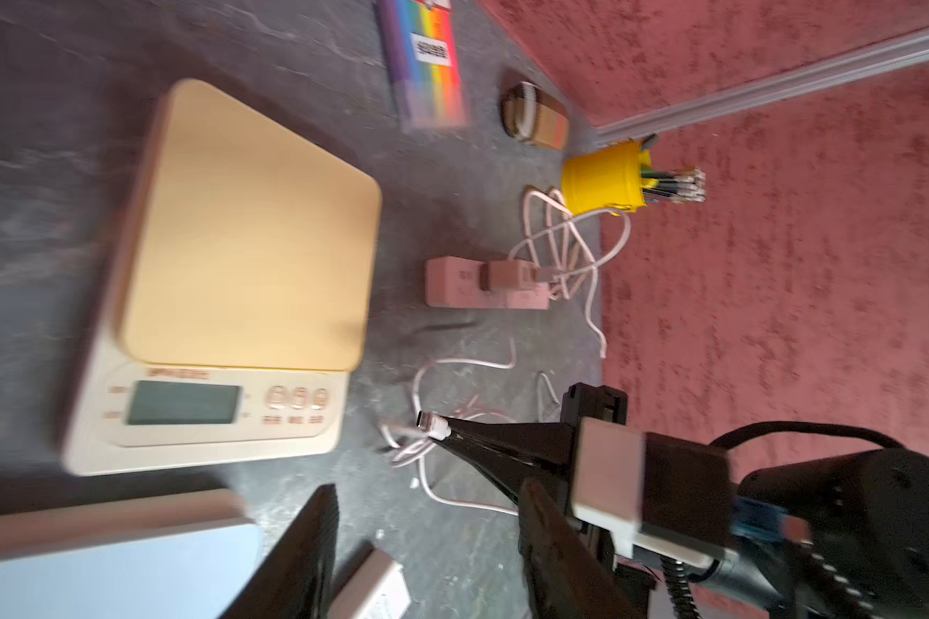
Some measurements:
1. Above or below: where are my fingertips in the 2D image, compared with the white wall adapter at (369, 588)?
The fingertips appear above the white wall adapter at (369, 588) in the 2D image.
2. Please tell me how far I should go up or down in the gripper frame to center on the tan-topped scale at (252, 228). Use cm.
Shift 3.3 centimetres up.
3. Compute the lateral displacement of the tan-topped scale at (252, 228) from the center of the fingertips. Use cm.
Best guess: 9.1 centimetres to the left.
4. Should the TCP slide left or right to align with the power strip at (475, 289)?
Looks like right.
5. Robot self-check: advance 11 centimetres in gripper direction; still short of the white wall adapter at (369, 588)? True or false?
False.
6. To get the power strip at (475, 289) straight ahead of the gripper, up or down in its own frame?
Move down.
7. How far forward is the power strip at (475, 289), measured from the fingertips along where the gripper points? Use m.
About 0.258 metres.
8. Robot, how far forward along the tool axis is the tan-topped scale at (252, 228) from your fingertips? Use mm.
About 120 millimetres along the axis.
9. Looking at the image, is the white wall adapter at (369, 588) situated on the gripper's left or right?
Confirmed: left.
